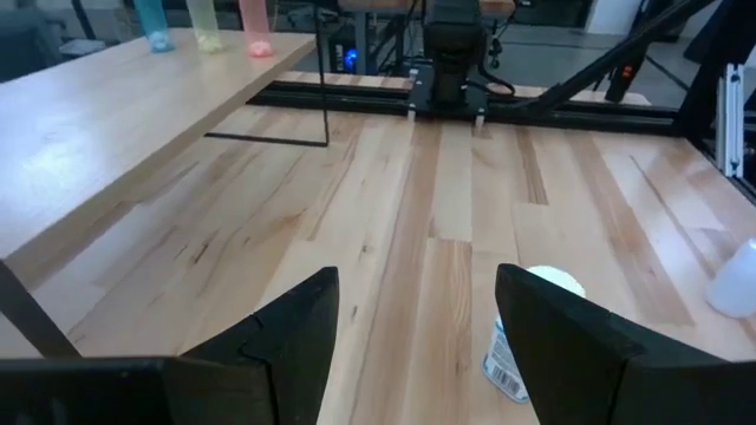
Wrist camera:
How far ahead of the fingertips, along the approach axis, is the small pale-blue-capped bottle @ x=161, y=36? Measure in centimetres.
32.5 centimetres or so.
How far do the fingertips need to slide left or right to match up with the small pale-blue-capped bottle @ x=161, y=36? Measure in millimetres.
About 235 millimetres left, I think.
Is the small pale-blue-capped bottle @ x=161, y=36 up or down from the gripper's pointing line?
Go up.
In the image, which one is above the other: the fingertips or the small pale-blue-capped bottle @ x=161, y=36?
In the image, the small pale-blue-capped bottle @ x=161, y=36 is above the fingertips.
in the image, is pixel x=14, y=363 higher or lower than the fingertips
Pixel x=14, y=363 is lower in the image.
